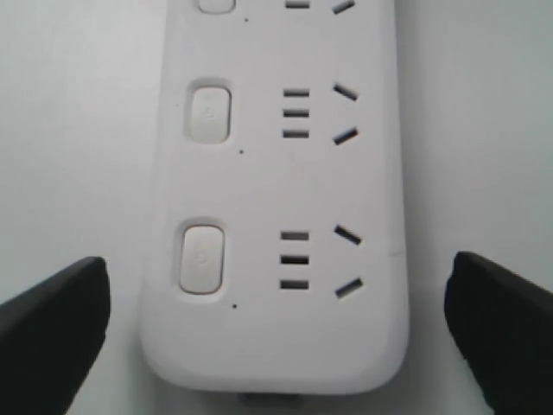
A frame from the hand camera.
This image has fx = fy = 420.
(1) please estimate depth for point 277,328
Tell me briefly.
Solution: 9.8 cm from the camera.
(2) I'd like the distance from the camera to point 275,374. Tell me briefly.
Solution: Looks like 9.6 cm.
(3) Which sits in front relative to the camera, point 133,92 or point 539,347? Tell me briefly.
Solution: Point 539,347, it seems.
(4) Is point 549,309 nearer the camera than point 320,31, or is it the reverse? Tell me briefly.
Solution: Point 549,309, it seems.
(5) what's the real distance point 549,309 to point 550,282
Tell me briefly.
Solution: Roughly 6.2 cm.
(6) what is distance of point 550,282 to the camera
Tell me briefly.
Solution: About 13.6 cm.
